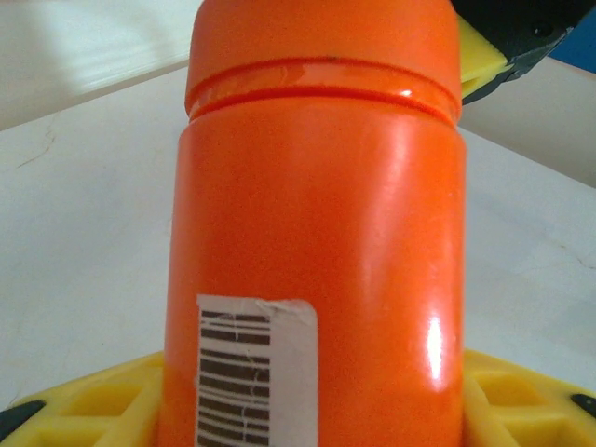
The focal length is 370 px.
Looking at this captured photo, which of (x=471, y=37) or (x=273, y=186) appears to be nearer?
(x=273, y=186)

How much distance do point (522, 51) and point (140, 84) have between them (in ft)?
1.750

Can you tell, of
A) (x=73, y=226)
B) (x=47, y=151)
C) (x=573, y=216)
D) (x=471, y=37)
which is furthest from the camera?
(x=573, y=216)

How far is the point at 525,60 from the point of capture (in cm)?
10.3

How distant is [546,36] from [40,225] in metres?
0.383

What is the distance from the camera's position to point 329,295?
0.053m

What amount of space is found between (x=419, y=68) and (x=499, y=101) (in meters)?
0.654

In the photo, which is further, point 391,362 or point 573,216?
point 573,216

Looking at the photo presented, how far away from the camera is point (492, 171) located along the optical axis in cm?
52.5

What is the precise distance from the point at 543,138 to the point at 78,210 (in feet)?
2.212

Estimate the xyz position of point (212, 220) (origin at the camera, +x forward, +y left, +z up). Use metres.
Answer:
(0.057, 0.013, 0.000)

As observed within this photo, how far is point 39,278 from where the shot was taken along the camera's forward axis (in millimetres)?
294

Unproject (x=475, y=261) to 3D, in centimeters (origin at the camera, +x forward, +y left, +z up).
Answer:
(39.4, -19.1, -4.1)

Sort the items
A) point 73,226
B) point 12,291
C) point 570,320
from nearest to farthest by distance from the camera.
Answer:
point 12,291, point 73,226, point 570,320

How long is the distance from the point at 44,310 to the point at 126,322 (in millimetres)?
62

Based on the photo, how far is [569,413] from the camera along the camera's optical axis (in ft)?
0.186

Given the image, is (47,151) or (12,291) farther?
(47,151)

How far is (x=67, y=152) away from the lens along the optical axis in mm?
401

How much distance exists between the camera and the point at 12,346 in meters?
0.255

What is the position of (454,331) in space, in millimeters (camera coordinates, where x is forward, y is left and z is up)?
(61, -26, -18)

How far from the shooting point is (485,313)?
1.139ft

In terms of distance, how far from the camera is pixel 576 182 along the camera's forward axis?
0.545 metres

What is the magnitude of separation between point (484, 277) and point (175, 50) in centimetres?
54.7
